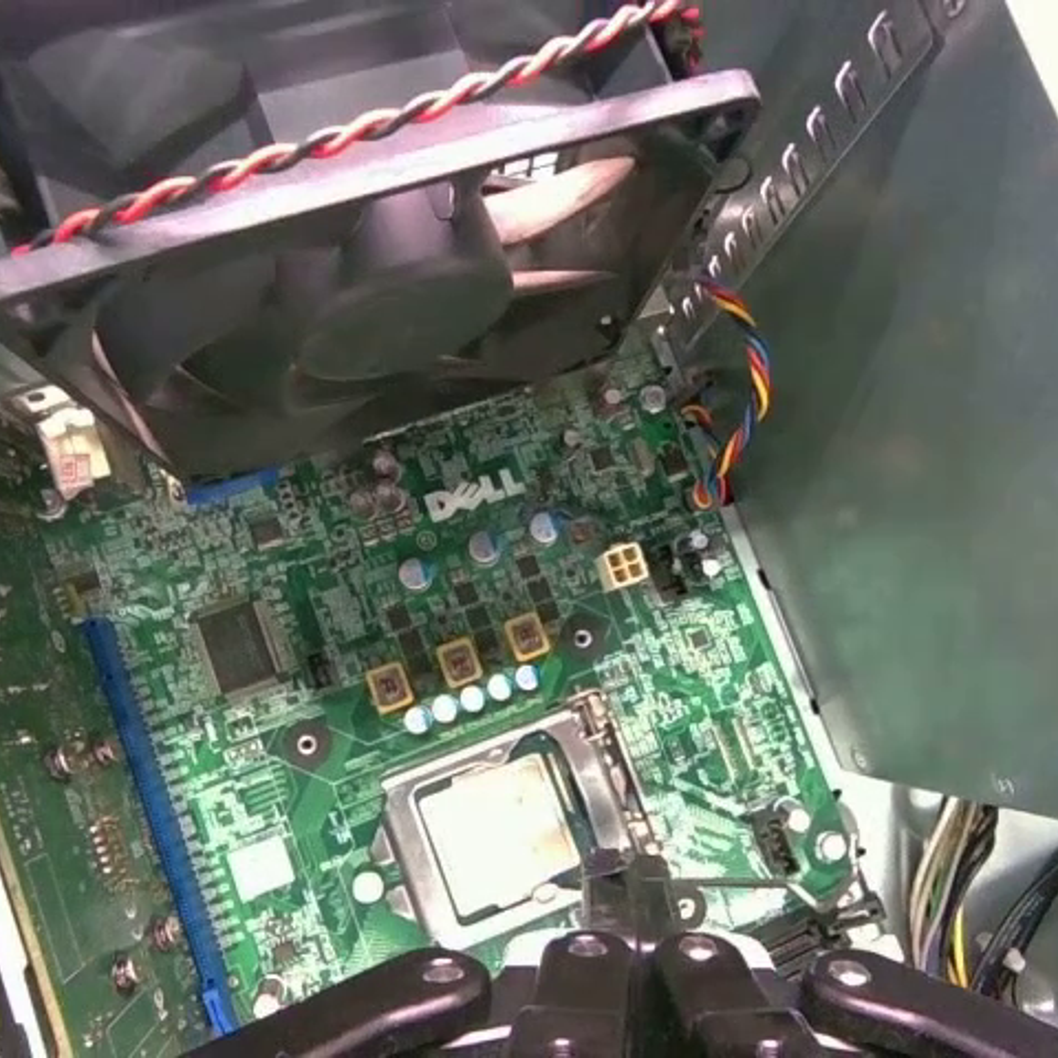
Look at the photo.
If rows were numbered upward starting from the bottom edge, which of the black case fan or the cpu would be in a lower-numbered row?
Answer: the cpu
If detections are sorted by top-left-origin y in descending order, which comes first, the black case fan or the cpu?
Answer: the cpu
